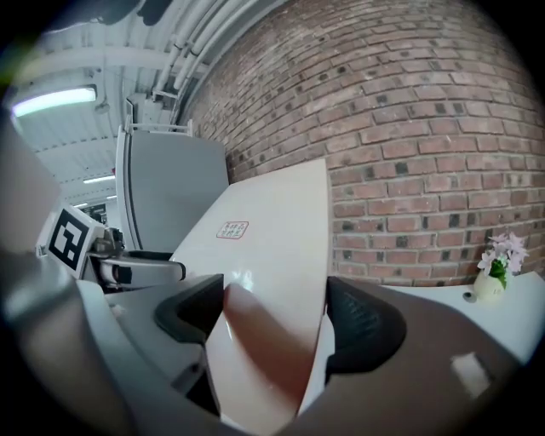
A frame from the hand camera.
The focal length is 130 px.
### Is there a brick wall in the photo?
Yes, there is a brick wall in the background.

### Identify the one closer to the camera: point x=242, y=143 or point x=259, y=230.
point x=259, y=230

### How far away from the viewer does point x=244, y=286 sit?
87 mm

### Say whether the spot at pixel x=272, y=248 sits closer to the lens than point x=264, y=136 does.
yes

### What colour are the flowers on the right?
Pale pink

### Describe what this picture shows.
A fisheye view from a gripper shows a smooth, cream-coloured object with a small red marking between its dark fingertips, with a brick wall and a small vase of flowers behind.

